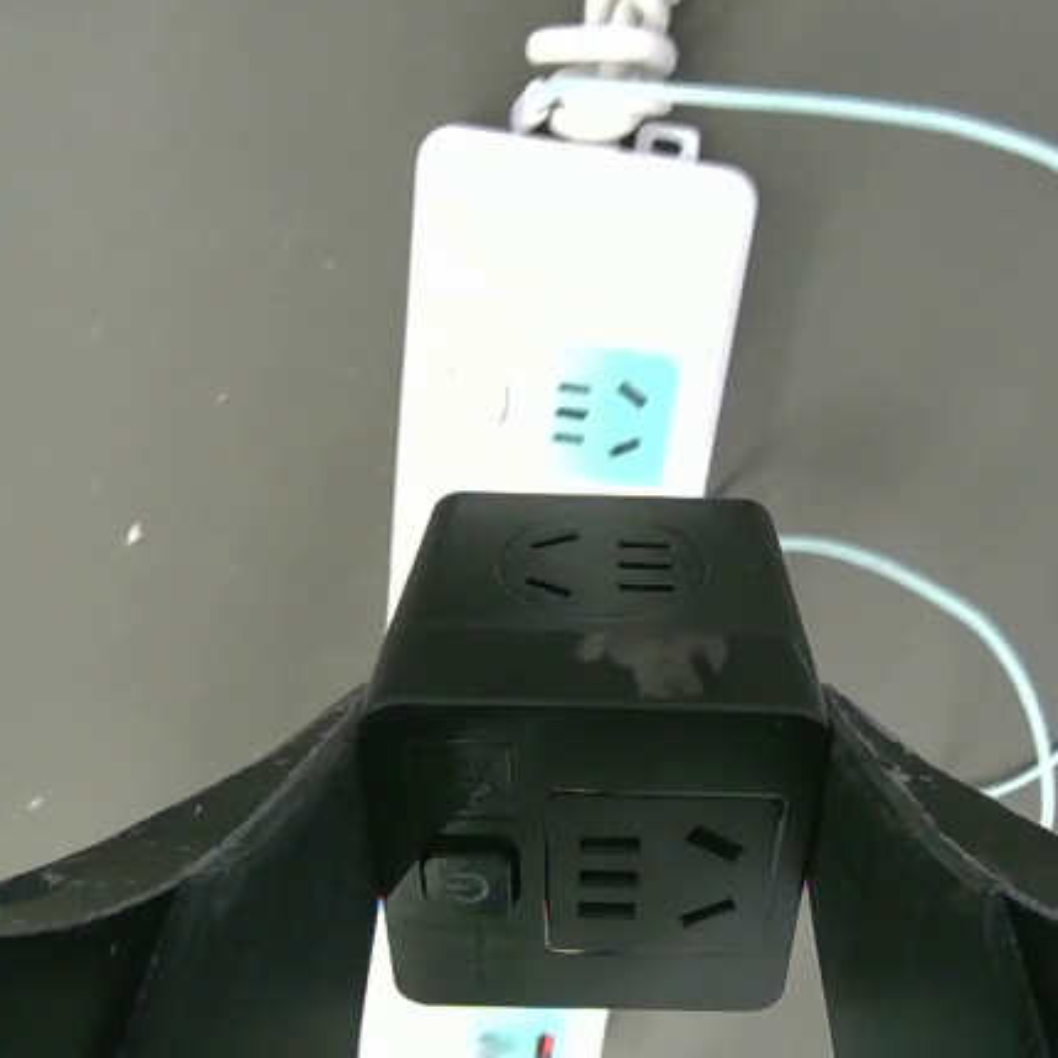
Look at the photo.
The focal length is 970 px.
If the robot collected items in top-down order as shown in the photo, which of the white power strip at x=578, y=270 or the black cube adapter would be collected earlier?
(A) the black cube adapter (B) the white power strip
(B)
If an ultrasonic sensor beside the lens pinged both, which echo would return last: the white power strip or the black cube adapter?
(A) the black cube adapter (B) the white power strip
(B)
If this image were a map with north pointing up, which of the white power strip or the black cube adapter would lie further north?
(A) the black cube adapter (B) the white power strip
(B)
